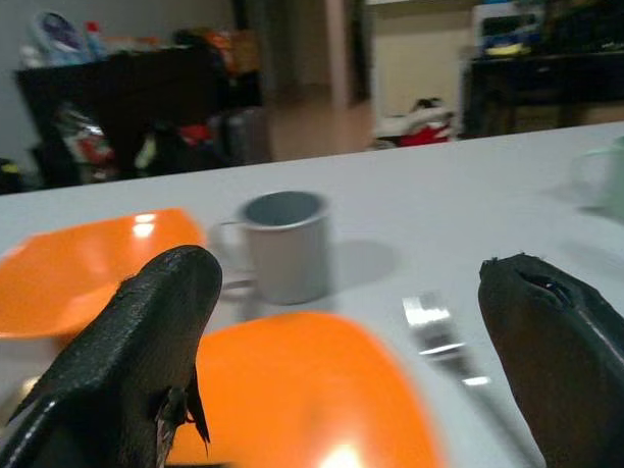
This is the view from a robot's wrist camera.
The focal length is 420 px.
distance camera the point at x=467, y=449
227 mm
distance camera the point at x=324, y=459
225 mm
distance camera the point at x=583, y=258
382 mm
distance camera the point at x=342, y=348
284 mm
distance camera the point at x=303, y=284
347 mm
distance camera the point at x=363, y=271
399 mm
